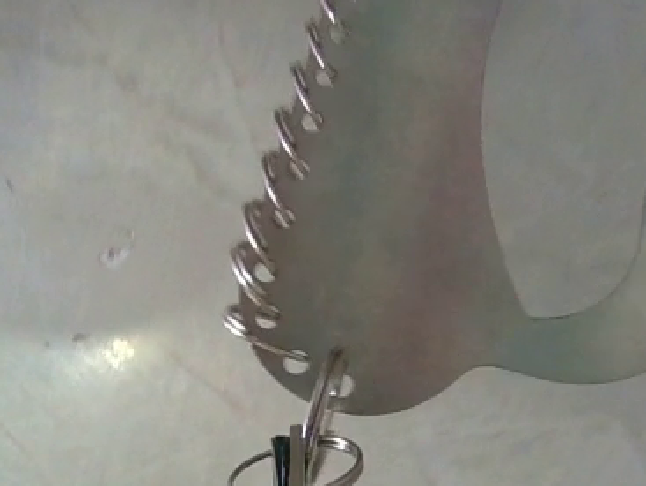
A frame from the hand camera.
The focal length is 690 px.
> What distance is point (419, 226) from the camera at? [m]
Its depth is about 0.174 metres.
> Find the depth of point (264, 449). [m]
0.191 metres from the camera.
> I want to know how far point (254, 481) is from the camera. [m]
Close to 0.192 metres.
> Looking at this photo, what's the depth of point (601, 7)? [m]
Approximately 0.163 metres.
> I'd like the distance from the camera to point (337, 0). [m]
0.173 metres, roughly.
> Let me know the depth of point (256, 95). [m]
About 0.182 metres.
